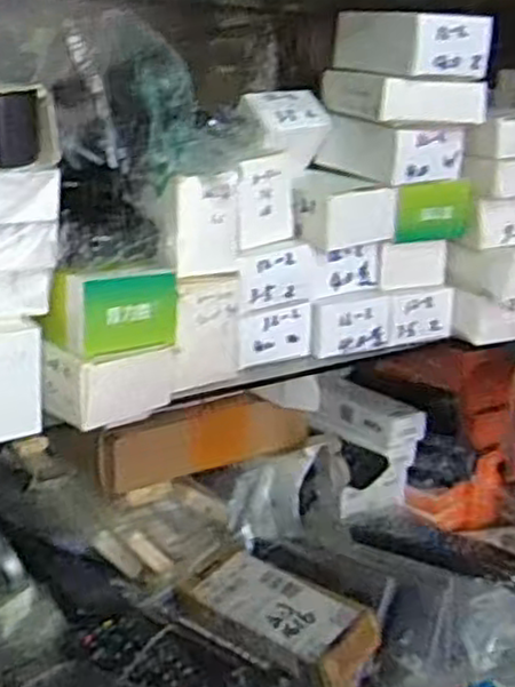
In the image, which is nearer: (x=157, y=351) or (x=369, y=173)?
(x=157, y=351)

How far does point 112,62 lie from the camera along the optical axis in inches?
19.17

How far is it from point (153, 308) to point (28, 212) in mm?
96

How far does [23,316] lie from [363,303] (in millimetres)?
271

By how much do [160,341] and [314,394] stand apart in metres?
0.275

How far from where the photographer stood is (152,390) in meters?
0.490

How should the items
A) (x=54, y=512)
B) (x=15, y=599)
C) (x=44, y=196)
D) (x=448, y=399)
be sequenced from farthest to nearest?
(x=448, y=399) > (x=54, y=512) > (x=15, y=599) > (x=44, y=196)

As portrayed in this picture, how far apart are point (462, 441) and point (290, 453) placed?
0.666ft

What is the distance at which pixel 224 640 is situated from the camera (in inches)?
25.53

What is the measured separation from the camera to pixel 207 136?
0.514 meters

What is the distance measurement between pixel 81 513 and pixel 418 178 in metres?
0.405

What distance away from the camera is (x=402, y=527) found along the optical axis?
2.527 ft

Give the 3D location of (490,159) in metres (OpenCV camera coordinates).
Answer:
(0.170, -0.136, 0.601)

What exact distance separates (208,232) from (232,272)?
0.034 m

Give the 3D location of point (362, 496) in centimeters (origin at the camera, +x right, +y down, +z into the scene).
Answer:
(10.3, 15.2, 83.8)

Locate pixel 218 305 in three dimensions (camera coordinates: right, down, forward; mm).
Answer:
(-26, -25, 523)

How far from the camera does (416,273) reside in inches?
26.35

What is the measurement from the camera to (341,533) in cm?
78.5

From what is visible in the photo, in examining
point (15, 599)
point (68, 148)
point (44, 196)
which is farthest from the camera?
point (15, 599)

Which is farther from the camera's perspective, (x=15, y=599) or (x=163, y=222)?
(x=15, y=599)

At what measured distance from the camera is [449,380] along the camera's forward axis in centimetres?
88.6

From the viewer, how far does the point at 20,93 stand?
412 millimetres

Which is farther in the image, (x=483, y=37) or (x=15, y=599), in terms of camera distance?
(x=15, y=599)
